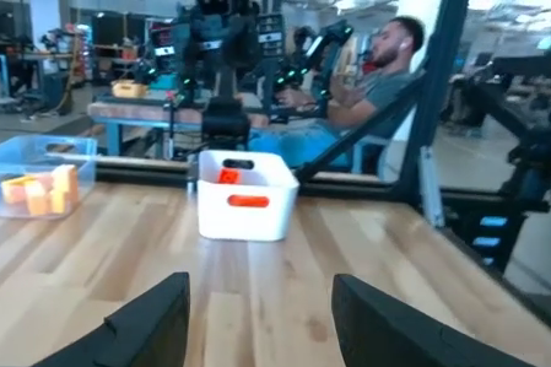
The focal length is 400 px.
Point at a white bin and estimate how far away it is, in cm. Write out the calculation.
Location: (244, 209)
Edge pixels: (198, 193), (295, 198)
Span in the image = √((295 − 198)² + (198 − 193)²) = 97 px
Actual span ≈ 13.2 cm
Depth = focal length × actual span / span in the image = 400 × 13.2 / 97 = 54.4 cm
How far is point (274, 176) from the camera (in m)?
0.70
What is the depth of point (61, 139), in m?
0.72
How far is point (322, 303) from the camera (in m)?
0.44
